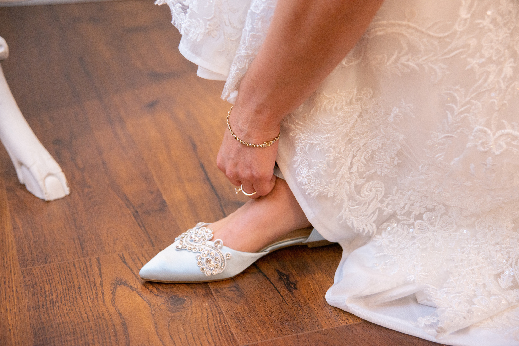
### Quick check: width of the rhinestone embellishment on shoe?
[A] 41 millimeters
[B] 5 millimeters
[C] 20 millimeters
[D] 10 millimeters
[A] 41 millimeters

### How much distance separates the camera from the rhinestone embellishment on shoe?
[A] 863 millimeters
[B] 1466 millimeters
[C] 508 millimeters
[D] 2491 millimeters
[A] 863 millimeters

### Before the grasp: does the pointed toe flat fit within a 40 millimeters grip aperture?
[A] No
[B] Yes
[A] No

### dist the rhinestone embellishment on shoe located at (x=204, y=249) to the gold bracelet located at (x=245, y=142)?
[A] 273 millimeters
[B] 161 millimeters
[B] 161 millimeters

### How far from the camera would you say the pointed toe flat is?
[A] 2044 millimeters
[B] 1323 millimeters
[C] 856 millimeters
[C] 856 millimeters

